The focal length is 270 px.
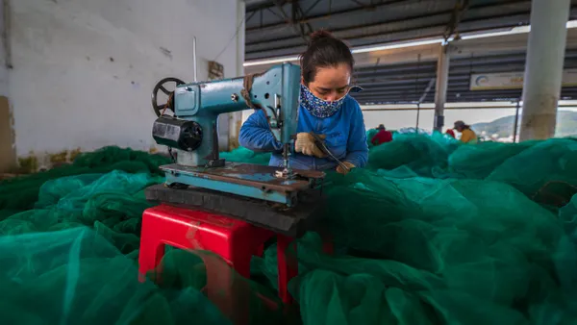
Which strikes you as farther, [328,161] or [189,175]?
[328,161]

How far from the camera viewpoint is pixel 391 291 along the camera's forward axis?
1.93 ft

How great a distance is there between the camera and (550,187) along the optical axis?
1.30 metres

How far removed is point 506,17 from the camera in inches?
264

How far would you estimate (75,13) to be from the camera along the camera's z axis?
2.52 meters

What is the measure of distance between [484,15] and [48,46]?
876cm

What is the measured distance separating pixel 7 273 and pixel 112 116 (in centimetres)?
279

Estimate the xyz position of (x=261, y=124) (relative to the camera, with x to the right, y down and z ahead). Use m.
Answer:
(-0.15, -0.21, 1.51)

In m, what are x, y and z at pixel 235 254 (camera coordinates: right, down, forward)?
(-0.15, 0.26, 0.75)

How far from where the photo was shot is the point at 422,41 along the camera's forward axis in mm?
8242

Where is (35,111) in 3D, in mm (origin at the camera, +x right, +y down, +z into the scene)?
(-2177, -442, 2299)

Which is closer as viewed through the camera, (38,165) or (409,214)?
(409,214)

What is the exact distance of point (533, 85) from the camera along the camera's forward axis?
16.0 feet

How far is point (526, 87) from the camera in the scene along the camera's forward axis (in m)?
5.03

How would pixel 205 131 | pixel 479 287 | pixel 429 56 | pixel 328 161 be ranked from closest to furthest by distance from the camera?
pixel 479 287 < pixel 205 131 < pixel 328 161 < pixel 429 56

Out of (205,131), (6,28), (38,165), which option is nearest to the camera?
(205,131)

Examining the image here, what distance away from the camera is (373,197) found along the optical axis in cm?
93

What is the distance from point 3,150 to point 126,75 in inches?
55.2

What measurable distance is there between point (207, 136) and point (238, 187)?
1.24 ft

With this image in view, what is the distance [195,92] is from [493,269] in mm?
1134

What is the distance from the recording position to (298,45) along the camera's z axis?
8.85m

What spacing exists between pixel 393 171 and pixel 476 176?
0.57 m

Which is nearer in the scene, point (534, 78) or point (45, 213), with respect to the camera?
point (45, 213)
